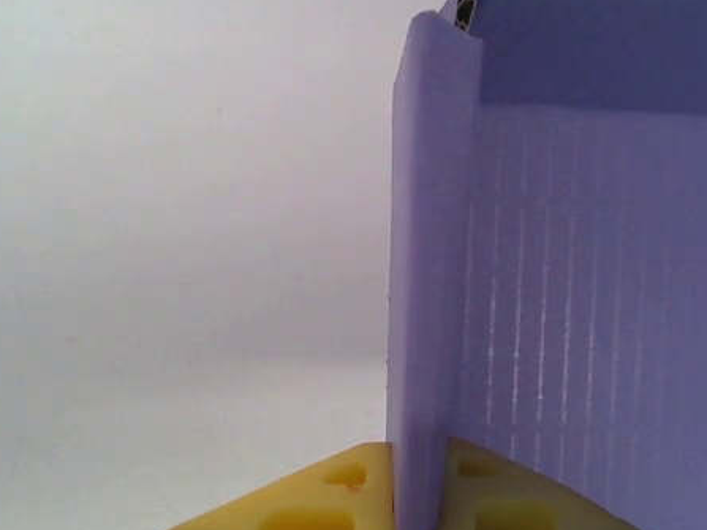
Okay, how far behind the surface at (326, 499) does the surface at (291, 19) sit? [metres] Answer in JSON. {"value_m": 0.206}
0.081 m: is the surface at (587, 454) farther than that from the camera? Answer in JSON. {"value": true}
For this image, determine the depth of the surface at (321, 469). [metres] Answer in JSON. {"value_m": 0.083}
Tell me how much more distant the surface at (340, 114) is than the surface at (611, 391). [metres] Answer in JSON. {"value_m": 0.124}
